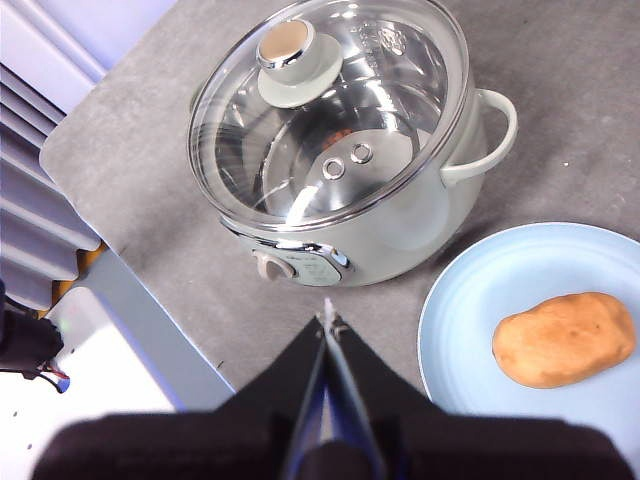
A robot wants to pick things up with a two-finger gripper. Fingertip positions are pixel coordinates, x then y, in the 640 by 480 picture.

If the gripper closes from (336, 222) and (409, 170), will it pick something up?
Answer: No

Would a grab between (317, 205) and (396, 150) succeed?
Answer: Yes

